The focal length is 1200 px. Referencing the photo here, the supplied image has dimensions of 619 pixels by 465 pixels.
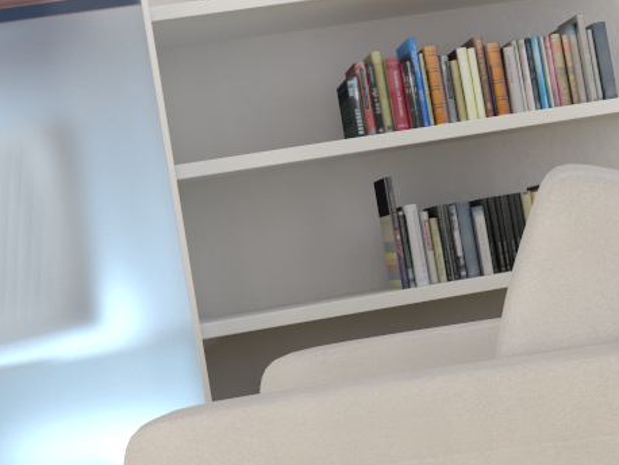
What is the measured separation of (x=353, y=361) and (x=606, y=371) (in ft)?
3.06

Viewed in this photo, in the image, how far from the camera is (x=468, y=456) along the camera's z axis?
1.70 m

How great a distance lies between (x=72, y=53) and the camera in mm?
3210

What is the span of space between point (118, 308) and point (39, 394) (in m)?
0.30

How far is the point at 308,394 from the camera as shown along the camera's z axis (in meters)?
1.77

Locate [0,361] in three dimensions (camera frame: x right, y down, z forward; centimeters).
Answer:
(-81, 34, 316)

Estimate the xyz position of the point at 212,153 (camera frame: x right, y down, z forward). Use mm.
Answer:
(-316, -259, 3922)

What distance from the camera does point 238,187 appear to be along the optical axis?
3928 mm

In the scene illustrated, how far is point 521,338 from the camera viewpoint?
1822 mm

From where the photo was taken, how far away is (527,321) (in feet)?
5.97

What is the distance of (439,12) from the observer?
4.03m

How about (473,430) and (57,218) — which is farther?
(57,218)

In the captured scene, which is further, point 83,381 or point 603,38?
point 603,38

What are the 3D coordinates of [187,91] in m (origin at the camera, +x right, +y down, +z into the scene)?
(-0.40, -0.46, 3.92)

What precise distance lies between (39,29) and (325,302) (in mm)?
1138

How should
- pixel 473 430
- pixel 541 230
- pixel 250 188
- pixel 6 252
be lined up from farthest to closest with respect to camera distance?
pixel 250 188
pixel 6 252
pixel 541 230
pixel 473 430

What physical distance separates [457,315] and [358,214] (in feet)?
1.55

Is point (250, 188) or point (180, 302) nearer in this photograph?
point (180, 302)

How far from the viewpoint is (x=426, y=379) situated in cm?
172

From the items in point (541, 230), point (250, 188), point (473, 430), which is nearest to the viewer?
point (473, 430)

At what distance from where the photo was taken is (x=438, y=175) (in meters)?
4.01

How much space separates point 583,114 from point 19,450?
189cm

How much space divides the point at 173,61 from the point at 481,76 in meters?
1.01
